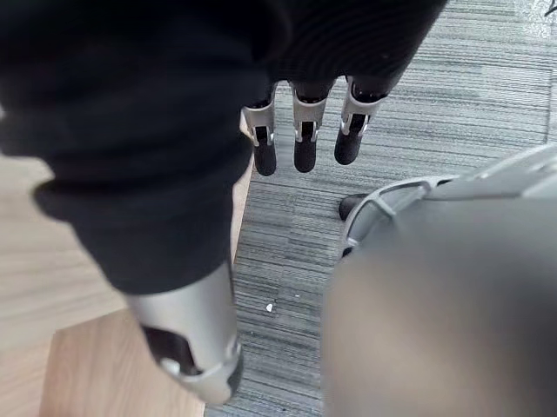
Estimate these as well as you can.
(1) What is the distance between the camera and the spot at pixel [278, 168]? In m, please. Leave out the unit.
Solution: 0.614
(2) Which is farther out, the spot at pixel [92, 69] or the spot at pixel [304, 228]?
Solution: spot at pixel [304, 228]
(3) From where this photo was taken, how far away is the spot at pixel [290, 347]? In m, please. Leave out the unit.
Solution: 0.574
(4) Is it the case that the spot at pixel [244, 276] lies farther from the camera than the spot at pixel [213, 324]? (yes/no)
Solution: Yes
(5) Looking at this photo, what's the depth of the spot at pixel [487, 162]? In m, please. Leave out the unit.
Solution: 0.536
